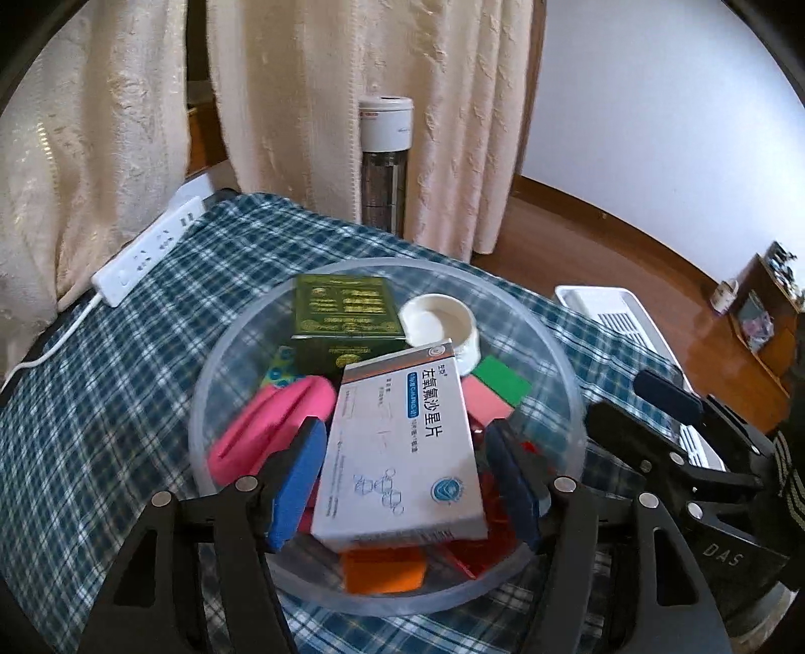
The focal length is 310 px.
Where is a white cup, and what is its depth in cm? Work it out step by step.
Pixel: (438, 322)
Endpoints: (404, 303), (479, 350)
Size in the image = √((479 − 404)² + (350 − 303)²) = 89 px
True size ≈ 5.9 cm
Depth = focal length × true size ÷ size in the image = 310 × 5.9 ÷ 89 = 20.6 cm
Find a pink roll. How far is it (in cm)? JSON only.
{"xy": [272, 428], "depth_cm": 13.5}
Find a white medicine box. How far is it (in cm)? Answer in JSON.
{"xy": [403, 443], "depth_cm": 11.7}
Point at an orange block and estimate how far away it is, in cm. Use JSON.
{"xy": [385, 569], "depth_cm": 9.9}
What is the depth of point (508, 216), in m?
1.877
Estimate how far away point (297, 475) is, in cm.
8.4
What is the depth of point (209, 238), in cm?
31.6
